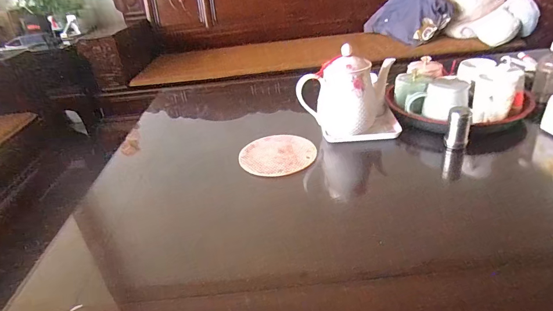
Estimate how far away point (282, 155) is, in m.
0.76
